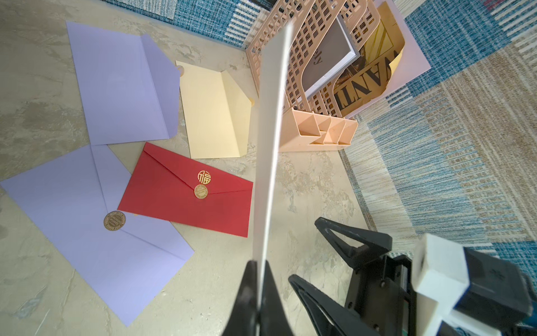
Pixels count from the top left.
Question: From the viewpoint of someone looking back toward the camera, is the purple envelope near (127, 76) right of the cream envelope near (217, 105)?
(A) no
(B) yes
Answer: B

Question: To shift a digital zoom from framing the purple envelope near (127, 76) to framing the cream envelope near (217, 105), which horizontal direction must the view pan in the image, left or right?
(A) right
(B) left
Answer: A

